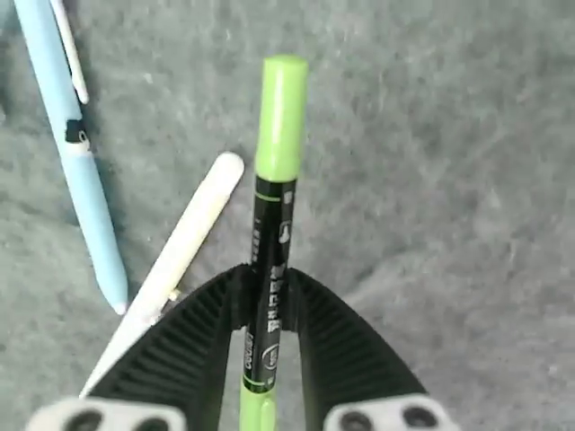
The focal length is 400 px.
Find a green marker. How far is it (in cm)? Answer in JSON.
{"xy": [280, 117], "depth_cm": 9.9}
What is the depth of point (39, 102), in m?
0.150
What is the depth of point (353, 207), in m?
0.165
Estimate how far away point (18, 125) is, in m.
0.152
